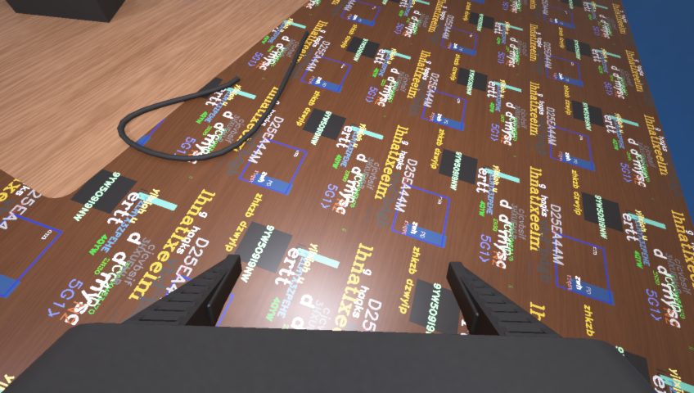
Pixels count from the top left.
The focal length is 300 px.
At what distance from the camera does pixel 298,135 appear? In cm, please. 32.5 cm.
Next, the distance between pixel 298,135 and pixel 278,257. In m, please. 0.137 m.
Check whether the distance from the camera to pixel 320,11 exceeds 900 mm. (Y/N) N.
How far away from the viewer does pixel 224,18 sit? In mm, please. 415 mm.
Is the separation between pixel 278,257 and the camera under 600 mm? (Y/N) Y.
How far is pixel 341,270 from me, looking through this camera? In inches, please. 10.1 in.
